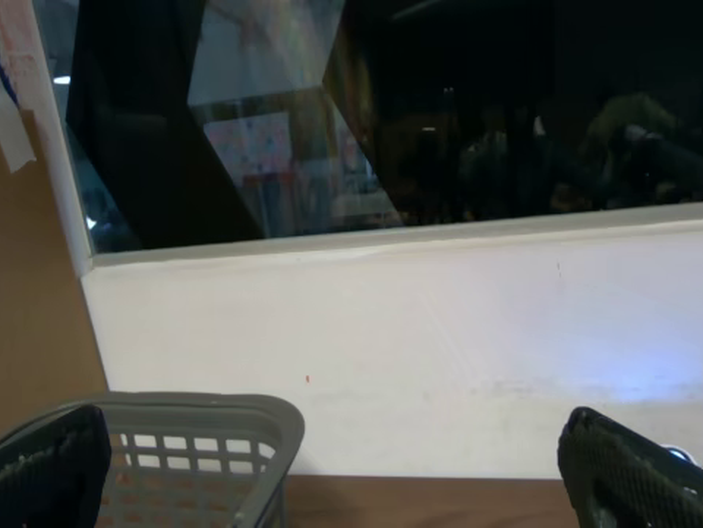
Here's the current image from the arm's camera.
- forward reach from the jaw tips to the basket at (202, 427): 27 cm.
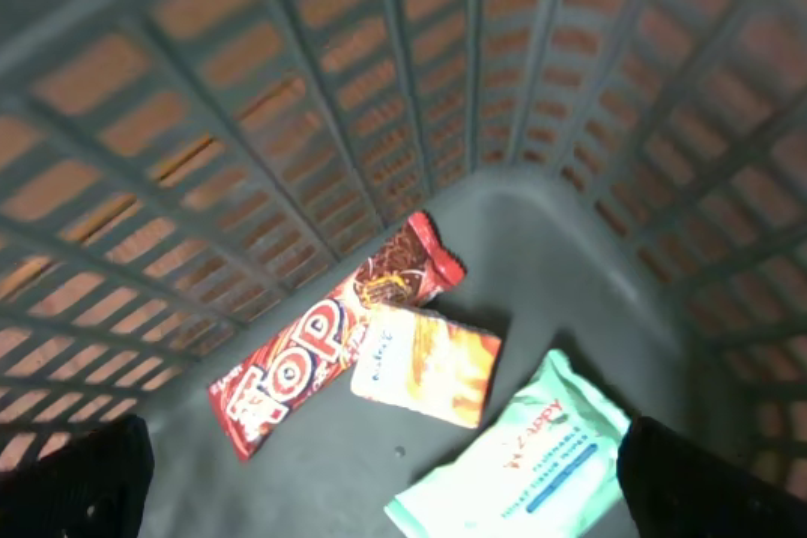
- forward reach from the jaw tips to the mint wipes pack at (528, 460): 11 cm.
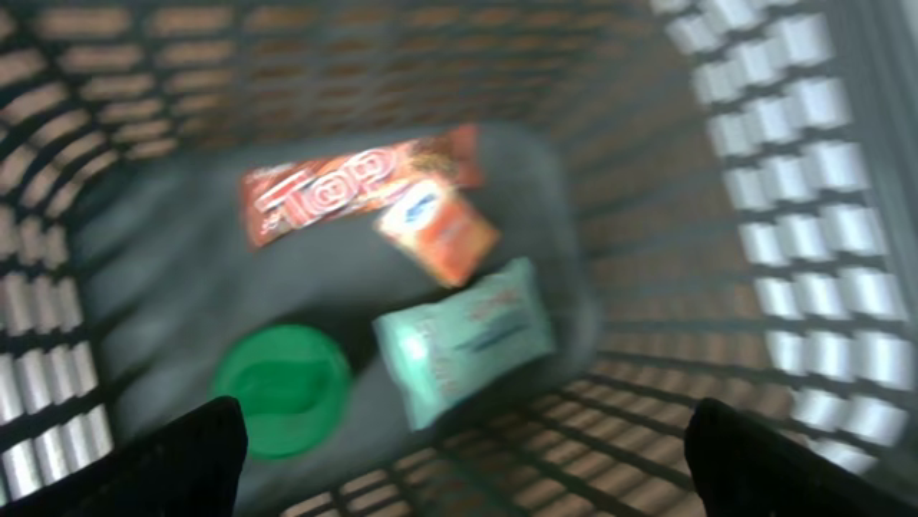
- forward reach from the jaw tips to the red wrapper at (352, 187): 24 cm.
